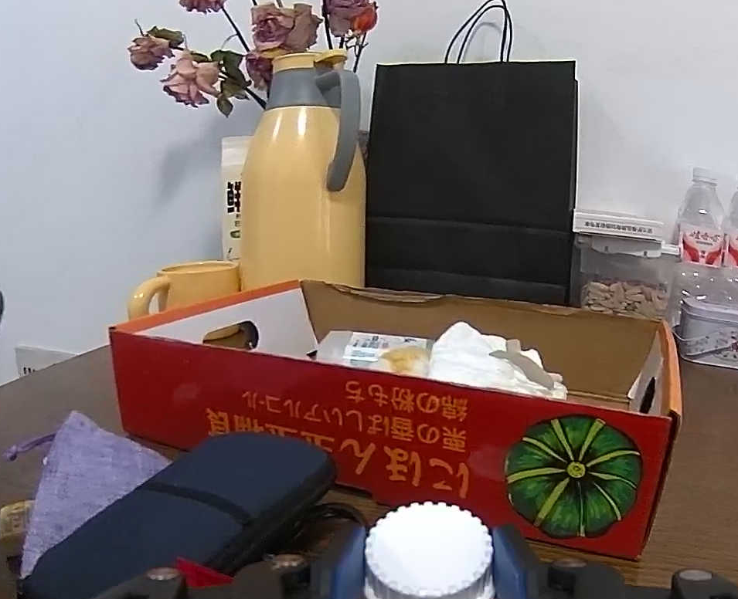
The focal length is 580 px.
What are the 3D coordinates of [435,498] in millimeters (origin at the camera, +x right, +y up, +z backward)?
(30, -93, -256)

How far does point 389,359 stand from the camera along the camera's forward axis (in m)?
0.32

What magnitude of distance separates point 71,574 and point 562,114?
62.2 cm

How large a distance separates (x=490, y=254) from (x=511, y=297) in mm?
56

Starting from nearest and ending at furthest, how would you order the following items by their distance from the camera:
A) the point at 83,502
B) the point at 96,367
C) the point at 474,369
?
the point at 83,502, the point at 474,369, the point at 96,367

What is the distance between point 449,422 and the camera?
245 mm

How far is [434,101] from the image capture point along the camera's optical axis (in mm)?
674

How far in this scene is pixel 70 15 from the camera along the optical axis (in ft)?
3.41

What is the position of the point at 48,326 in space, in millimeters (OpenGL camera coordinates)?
(-738, -32, -1175)

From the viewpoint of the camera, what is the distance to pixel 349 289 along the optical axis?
523mm

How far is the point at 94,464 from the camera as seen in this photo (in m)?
0.24

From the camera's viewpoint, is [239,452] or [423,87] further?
[423,87]

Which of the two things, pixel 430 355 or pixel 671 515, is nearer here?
pixel 671 515

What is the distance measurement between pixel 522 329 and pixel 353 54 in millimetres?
383

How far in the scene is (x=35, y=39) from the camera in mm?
1093

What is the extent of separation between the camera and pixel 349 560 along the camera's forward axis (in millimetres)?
106

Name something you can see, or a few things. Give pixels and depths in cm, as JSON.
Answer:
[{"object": "white ribbed bottle cap", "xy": [428, 567], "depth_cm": 11.7}, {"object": "purple pouch", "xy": [80, 471], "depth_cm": 23.7}, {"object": "dark blue case", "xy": [181, 525], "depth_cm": 18.7}, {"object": "box", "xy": [397, 432], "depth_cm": 25.8}]

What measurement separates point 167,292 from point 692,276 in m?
0.61
